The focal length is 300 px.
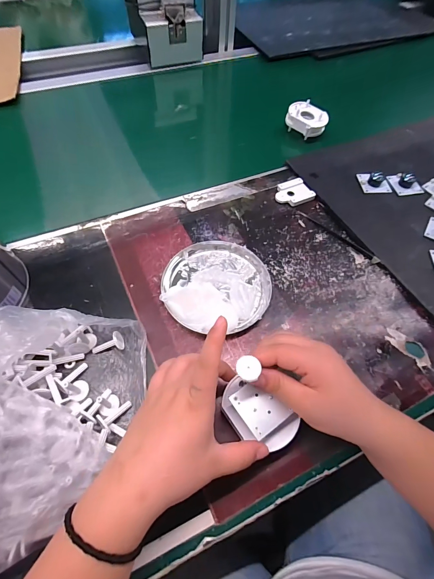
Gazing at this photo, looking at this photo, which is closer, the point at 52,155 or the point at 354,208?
the point at 354,208

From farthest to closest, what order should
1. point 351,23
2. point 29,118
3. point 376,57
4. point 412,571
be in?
point 351,23, point 376,57, point 29,118, point 412,571

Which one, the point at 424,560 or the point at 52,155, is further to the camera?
the point at 52,155

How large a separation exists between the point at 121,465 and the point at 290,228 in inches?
13.69

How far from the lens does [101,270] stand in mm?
382

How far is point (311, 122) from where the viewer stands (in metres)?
0.523

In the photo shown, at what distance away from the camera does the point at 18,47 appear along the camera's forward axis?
0.692 meters

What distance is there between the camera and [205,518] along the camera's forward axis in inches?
10.03

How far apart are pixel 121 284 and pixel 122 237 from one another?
0.074 m

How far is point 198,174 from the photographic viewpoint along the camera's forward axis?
3.383 ft

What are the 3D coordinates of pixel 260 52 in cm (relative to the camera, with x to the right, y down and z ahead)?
(10.6, -57.8, 73.6)

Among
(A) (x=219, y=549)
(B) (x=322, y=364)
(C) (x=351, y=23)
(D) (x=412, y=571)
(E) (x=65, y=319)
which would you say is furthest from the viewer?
(C) (x=351, y=23)

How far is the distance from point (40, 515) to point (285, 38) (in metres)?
1.015

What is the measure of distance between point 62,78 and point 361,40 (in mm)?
737

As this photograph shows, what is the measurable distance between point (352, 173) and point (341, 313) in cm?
25.6

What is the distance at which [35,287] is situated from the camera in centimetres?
36.4

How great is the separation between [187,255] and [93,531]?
28.3cm

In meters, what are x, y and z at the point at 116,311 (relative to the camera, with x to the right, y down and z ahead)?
(-0.117, 0.026, 0.351)

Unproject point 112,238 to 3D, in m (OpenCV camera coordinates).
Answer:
(-0.141, -0.069, 0.406)

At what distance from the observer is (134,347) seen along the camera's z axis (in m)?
0.325

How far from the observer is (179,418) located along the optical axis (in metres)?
0.223

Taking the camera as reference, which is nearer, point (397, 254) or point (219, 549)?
point (397, 254)

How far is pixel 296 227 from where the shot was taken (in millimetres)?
430
